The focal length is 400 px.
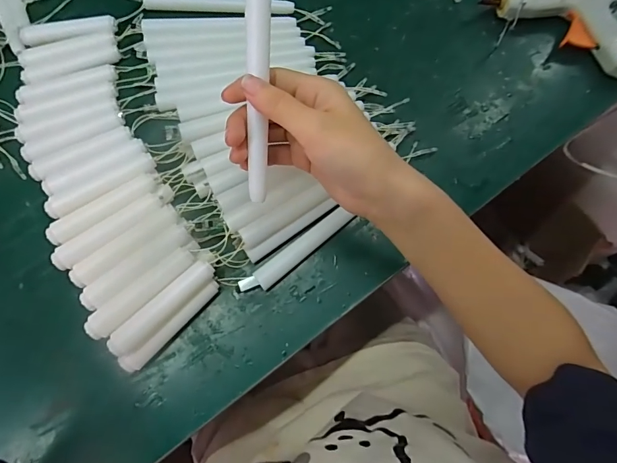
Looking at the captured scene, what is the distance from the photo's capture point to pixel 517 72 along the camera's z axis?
1.242ft

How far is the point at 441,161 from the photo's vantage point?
1.166ft

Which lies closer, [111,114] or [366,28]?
[111,114]

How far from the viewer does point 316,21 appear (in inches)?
15.19

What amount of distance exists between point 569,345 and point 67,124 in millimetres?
435

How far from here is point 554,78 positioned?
1.227 ft

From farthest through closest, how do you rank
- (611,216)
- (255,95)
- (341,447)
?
(611,216) → (341,447) → (255,95)

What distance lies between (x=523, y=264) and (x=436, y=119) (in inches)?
33.40

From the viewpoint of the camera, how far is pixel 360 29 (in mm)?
387

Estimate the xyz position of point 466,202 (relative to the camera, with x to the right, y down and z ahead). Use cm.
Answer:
(13.6, -2.6, 34.9)

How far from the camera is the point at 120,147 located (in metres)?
0.340

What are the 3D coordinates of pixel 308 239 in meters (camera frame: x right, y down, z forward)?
(-0.001, 0.005, 0.331)

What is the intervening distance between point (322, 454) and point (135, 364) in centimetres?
16.1

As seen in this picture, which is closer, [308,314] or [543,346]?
[543,346]

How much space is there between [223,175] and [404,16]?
24.8 centimetres

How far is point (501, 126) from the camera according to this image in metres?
0.360

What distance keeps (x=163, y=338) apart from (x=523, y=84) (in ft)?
1.268

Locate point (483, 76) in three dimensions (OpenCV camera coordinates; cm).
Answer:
(16.7, -14.9, 37.8)

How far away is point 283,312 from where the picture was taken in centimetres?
32.5

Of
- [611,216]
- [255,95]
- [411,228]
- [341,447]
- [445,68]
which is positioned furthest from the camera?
[611,216]

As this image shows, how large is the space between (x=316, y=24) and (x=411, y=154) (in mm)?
163

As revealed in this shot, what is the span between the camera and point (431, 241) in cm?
25.9

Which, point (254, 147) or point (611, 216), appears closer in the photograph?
point (254, 147)
